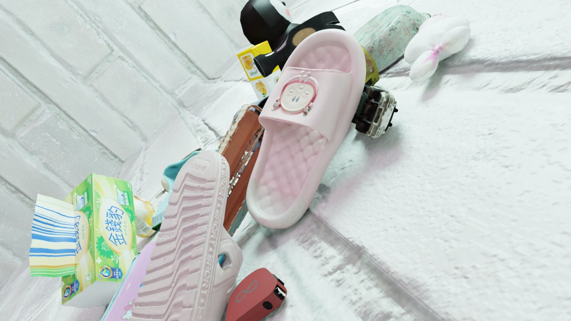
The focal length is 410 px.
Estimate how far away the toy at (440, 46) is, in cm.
45.8
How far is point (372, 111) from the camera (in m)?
0.42
